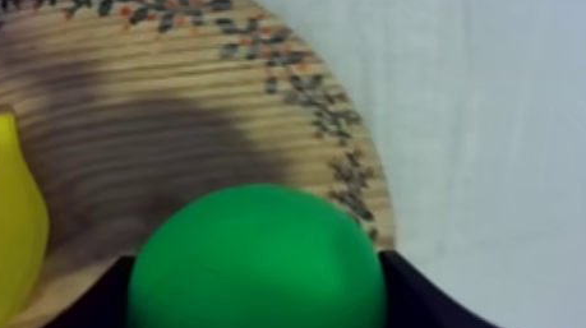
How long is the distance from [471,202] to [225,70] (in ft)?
0.570

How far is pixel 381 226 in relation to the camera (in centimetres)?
24.7

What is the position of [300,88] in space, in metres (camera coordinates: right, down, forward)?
(0.004, -0.033, 0.216)

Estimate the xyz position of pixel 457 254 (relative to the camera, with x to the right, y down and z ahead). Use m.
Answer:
(0.103, 0.056, 0.294)

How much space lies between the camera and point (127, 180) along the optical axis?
0.205 metres

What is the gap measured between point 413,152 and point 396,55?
5.3cm

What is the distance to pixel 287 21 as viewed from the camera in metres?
0.223

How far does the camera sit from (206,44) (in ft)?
0.649

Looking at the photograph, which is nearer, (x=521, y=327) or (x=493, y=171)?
(x=493, y=171)

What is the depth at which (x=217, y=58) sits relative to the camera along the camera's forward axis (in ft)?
0.660

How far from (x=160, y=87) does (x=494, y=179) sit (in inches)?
8.21

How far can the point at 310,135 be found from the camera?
224 mm

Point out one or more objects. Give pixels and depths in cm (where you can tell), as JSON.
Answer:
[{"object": "board", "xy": [141, 104], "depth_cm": 19.8}, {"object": "pear", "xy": [257, 290]}]

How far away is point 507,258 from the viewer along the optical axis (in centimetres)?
31.3

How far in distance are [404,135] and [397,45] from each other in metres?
0.048

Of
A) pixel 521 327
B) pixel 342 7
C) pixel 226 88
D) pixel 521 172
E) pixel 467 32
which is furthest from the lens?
pixel 521 327

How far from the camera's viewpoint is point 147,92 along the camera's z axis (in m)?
0.198

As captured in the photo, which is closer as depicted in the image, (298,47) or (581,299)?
(298,47)
